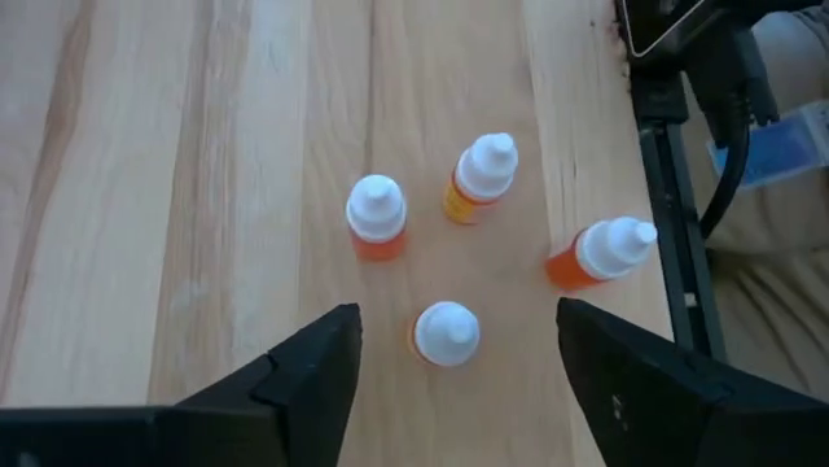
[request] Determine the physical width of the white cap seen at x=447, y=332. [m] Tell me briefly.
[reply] 0.016 m
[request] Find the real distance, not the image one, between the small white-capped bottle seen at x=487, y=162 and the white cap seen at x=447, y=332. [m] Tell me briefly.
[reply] Looks like 0.048 m.
